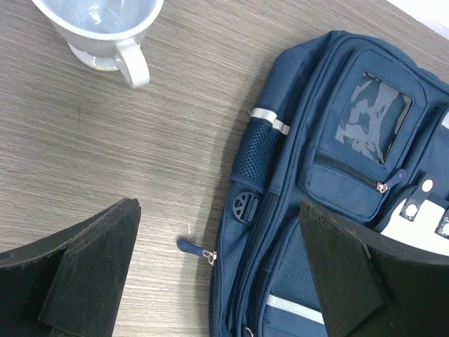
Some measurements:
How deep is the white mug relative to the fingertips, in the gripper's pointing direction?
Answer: 9.6 cm.
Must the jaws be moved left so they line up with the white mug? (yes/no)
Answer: Yes.
